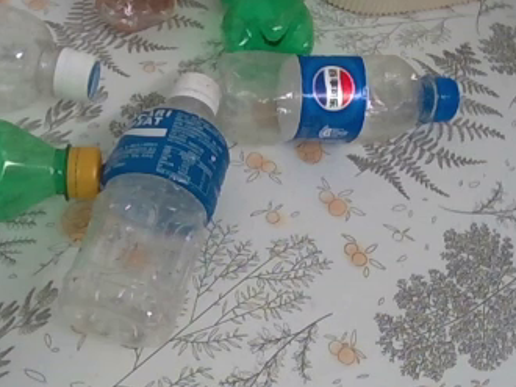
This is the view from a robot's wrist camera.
From the camera's view, would pushing the Pepsi bottle located at (327, 99) on its right side make it slide toward the blue-label bottle located at (155, 202)? Answer: yes
If the blue-label bottle located at (155, 202) slid sideways at a constant speed, which way, left or right, would get it out of the photo sooner? Answer: left
